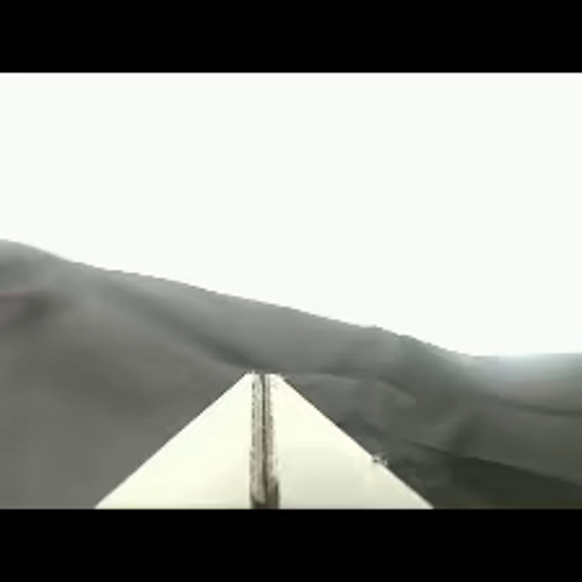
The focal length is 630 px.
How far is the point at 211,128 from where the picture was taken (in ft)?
1.279

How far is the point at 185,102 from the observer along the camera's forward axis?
37.7cm

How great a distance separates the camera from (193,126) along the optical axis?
0.383 meters
